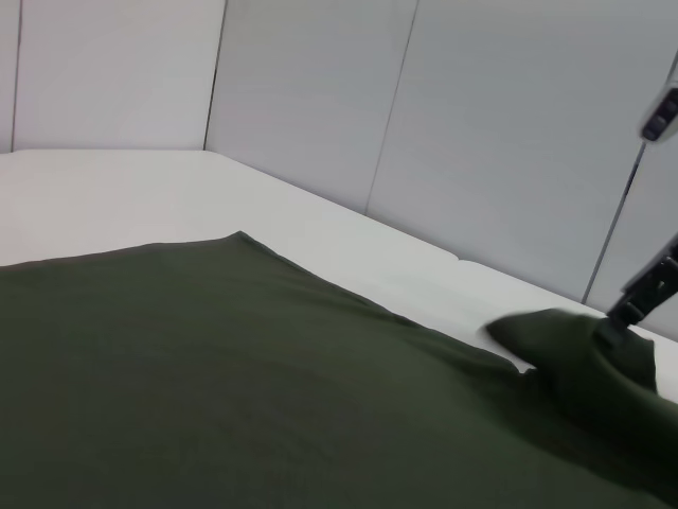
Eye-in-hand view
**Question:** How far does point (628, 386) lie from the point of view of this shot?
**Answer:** ~20.2 inches

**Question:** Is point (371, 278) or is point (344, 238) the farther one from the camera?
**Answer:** point (344, 238)

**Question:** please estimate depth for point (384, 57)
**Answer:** ~38.1 inches

